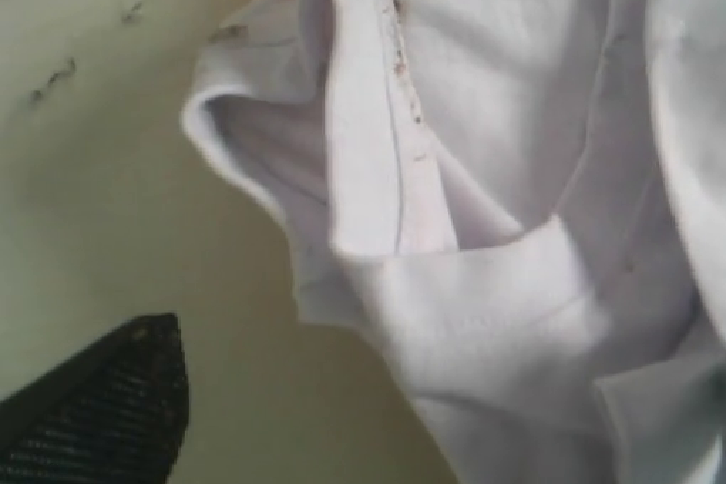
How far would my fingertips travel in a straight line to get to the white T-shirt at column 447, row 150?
5.3 centimeters, roughly.

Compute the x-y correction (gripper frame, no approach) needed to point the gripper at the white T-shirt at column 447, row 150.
The gripper should go 0.3 centimeters left and 2.1 centimeters up.

